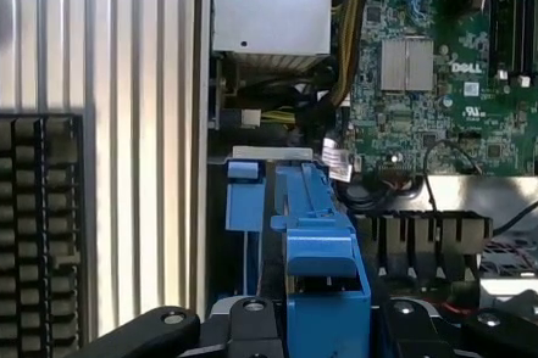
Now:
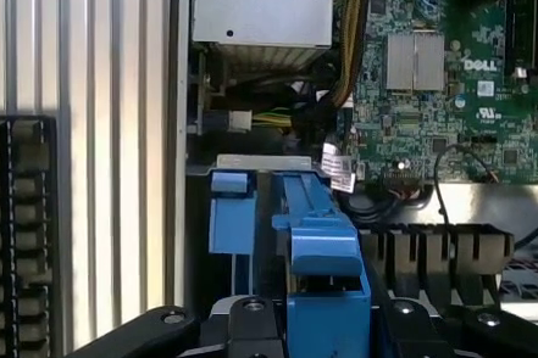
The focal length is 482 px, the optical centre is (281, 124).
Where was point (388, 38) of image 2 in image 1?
[382, 43]
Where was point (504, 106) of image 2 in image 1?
[488, 105]
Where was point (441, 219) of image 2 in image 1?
[429, 207]
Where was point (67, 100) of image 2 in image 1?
[92, 100]
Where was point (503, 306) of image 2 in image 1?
[482, 282]
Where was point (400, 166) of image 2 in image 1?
[393, 159]
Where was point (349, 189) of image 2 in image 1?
[347, 179]
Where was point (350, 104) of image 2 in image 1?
[348, 103]
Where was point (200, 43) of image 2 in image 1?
[218, 52]
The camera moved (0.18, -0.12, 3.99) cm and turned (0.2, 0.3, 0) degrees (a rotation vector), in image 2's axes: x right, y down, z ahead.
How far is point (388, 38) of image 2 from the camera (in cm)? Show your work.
Match in image 1: (382, 43)
Lens distortion: small
With the camera's turn undone = (382, 43) rotated by (-0.2, -0.3, 0) degrees = (379, 45)
Shift in x = 379 - 388 = -9 px, too small to triangulate
Depth ≈ 35.8 cm
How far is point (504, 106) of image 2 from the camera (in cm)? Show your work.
Match in image 1: (488, 105)
Lens distortion: small
With the camera's turn undone = (488, 105) rotated by (-0.2, -0.3, 0) degrees = (485, 107)
Shift in x = 485 - 504 = -19 px
Pixels from centre = 485 - 281 = 204 px
Depth = (focal length × move right - pixels from centre × move ahead) / shift = (482 × 0.18 - 204 × 3.99) / (-19) = (86.76 - 813.96) / (-19) = -727.2 / (-19) = 38.3 cm
